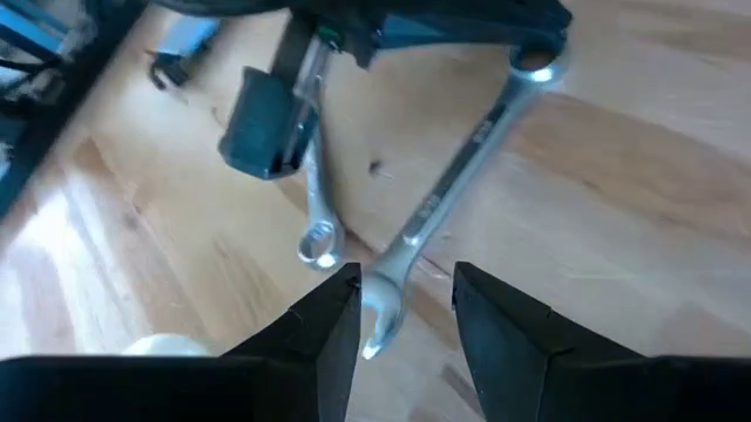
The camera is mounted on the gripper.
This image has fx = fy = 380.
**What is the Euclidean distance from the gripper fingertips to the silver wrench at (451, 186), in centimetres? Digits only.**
5.4

